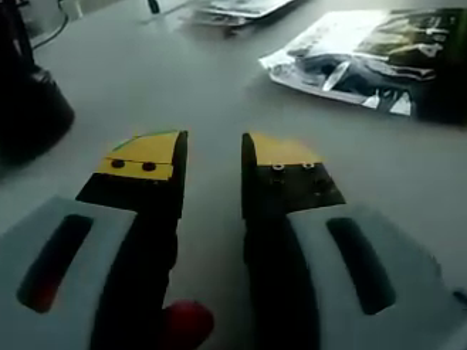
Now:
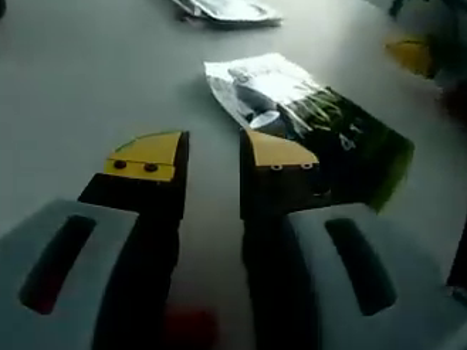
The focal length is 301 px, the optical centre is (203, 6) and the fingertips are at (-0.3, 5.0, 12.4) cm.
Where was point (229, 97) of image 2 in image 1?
[291, 75]
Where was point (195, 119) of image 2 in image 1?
[272, 109]
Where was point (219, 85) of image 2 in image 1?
[281, 70]
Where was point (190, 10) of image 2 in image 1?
[235, 23]
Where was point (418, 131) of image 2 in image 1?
out of view
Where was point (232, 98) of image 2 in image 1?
[294, 75]
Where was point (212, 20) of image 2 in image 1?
[258, 20]
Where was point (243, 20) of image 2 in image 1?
[287, 3]
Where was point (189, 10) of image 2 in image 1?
[234, 24]
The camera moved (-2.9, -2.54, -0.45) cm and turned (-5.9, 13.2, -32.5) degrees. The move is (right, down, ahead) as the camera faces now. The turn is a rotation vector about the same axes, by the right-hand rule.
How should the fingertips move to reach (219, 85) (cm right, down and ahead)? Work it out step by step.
Match in image 1: (281, 70)
Lens distortion: small
Corrected for the turn = (281, 70) rotated by (5.9, -13.2, 32.5) degrees = (177, 50)
Disparity in x = 177 - 219 = -42 px
Pixels from centre = 177 - 203 = -26 px
Depth = (focal length · move right - pixels from centre · move ahead) / disparity = (301 · (-2.9) - (-26) · (-0.45)) / (-42) = (-872.9 - 11.7) / (-42) = -884.6 / (-42) = 21.1 cm
Right of the camera ≈ 1.1 cm
Down from the camera ≈ 5.7 cm
From the fingertips = (right, down, depth) - fingertips = (1.1, 5.7, 21.1) - (-0.3, 5.0, 12.4) = (1.4, 0.7, 8.7) cm
Would the fingertips close on that exact spot? no
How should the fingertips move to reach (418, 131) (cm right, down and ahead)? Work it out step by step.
Match in image 1: out of view, so can't triangulate
Depth by eye ≈ 21.1 cm
Right of the camera ≈ 20.1 cm
Down from the camera ≈ 11.7 cm
From the fingertips = (right, down, depth) - fingertips = (20.1, 11.7, 21.1) - (-0.3, 5.0, 12.4) = (20.4, 6.7, 8.7) cm
Would the fingertips close on that exact spot? no
